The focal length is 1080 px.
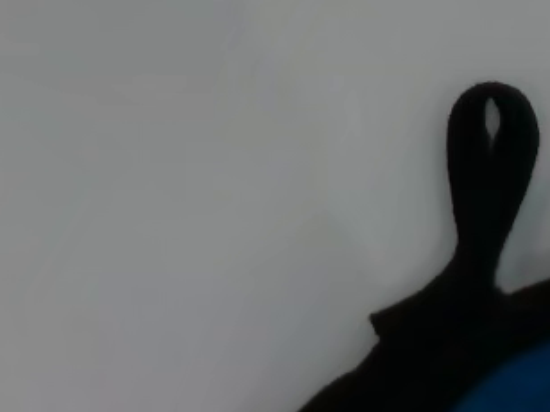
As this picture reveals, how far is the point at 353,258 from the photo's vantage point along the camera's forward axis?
186mm

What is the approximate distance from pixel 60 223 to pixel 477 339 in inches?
2.86

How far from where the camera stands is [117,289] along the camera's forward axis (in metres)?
0.183

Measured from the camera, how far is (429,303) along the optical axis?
7.23 inches

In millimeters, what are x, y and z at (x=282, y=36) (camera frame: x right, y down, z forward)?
(1, -31, 196)

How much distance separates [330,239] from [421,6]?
0.047 metres

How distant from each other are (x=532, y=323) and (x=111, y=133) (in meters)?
0.078

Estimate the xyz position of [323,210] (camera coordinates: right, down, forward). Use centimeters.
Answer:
(0.8, 0.1, 18.8)

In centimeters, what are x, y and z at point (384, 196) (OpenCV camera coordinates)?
(1.9, -0.2, 18.9)

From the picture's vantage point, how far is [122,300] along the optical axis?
183 millimetres

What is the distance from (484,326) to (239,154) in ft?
0.166

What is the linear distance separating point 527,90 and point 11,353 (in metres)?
0.101

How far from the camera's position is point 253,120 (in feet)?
0.628

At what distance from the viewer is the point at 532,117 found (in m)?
0.191

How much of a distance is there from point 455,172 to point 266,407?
0.170 ft

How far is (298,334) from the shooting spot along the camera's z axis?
7.20 inches

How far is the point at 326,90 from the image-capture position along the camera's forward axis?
193 millimetres

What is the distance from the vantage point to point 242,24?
0.642ft
